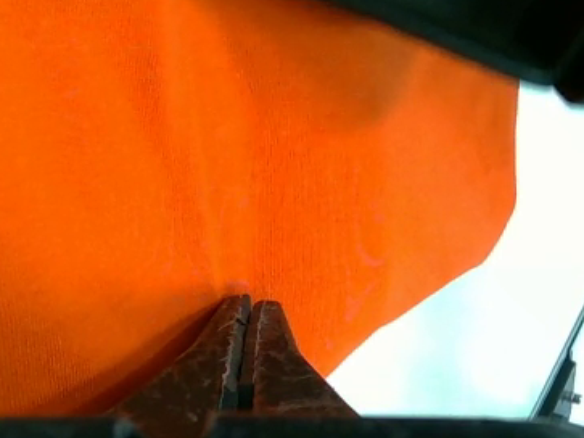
The range from the camera to the spot at pixel (214,47) is 123 mm.
Relative to the camera, the spot at pixel (309,385) sits at a depth of 92 mm.
A string stretched from the spot at pixel (311,409) to the spot at pixel (45,345) would measure 44 mm.
